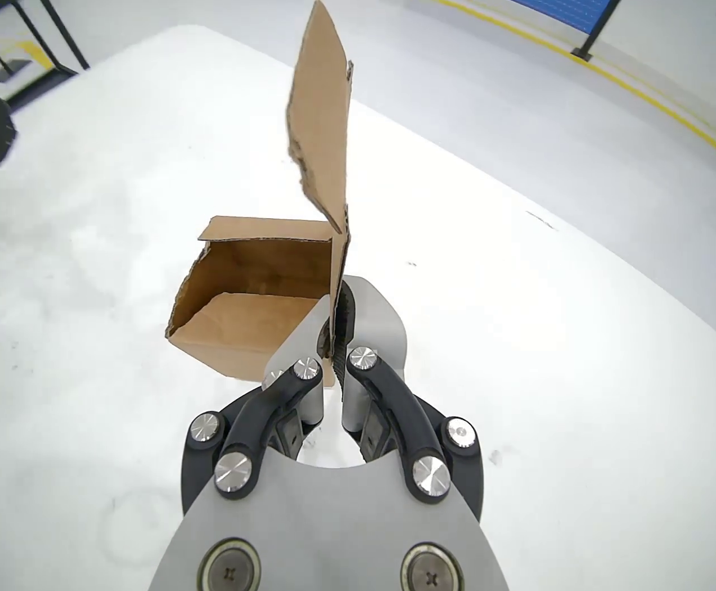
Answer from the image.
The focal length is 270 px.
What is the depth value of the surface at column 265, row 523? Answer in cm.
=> 5.1 cm
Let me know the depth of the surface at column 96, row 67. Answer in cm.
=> 34.4 cm
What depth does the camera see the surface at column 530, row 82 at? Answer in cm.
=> 148.7 cm
